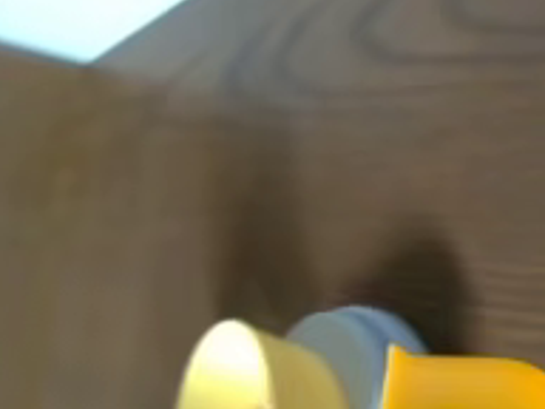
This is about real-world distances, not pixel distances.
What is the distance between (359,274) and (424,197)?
67 millimetres

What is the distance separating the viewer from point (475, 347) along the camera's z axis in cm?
40.3

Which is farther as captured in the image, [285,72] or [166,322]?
[166,322]

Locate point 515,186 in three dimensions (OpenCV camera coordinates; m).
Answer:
(0.107, -0.008, 0.398)

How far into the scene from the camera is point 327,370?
0.42m

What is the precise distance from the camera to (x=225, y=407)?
18.64 inches

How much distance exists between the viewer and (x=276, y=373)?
39.2 centimetres

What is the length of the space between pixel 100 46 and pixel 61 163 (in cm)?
16.8

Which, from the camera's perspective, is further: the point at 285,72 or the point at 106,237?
the point at 106,237

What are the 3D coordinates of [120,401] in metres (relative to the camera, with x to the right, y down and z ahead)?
(-0.135, 0.178, 0.839)

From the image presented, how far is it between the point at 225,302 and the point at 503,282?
0.995 ft

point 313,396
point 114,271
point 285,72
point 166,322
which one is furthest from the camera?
point 114,271

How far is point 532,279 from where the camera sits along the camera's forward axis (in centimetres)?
37.6

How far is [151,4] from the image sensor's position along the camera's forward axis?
3.005 feet

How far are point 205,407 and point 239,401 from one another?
1.8 cm

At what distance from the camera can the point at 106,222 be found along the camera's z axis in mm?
982

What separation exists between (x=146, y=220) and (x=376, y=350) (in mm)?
482

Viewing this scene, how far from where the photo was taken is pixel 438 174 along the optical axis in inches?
17.82

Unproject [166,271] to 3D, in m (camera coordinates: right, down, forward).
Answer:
(-0.088, 0.057, 0.789)

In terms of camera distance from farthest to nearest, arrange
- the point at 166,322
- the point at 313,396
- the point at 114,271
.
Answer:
1. the point at 114,271
2. the point at 166,322
3. the point at 313,396

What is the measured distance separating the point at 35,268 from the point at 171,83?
1.344ft

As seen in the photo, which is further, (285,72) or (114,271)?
(114,271)

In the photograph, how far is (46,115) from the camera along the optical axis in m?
1.18
